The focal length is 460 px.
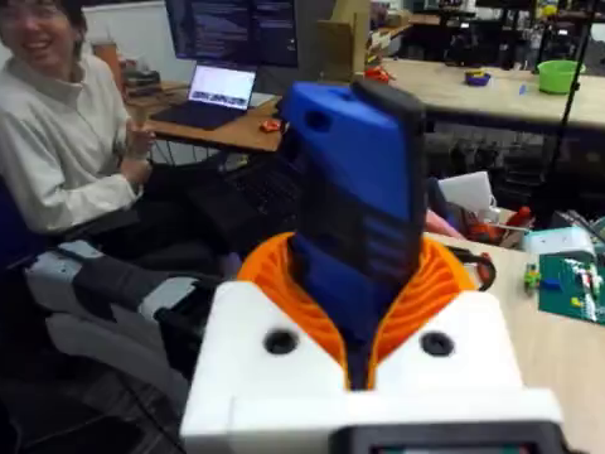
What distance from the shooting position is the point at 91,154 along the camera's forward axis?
1.225 meters

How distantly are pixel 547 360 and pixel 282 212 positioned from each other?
574 mm

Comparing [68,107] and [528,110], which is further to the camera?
[528,110]

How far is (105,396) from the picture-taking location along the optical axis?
5.219 feet

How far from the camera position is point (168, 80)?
2585 millimetres

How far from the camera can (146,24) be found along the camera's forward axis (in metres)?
2.371

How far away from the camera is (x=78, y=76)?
1221mm

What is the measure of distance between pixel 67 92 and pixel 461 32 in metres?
2.027

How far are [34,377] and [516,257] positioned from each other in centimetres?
166.5

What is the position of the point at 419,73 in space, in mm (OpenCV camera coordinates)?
(627, -826, 2423)

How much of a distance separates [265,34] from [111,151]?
78.4 cm

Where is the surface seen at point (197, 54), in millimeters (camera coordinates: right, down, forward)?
(-432, -713, 1941)

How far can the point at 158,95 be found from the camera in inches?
84.01

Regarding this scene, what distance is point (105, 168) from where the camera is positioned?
1.290 m

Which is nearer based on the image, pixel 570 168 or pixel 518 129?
pixel 518 129

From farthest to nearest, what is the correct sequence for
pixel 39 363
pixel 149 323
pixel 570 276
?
1. pixel 39 363
2. pixel 570 276
3. pixel 149 323

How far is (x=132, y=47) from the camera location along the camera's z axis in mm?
2323

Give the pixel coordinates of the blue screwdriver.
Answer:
(357, 165)
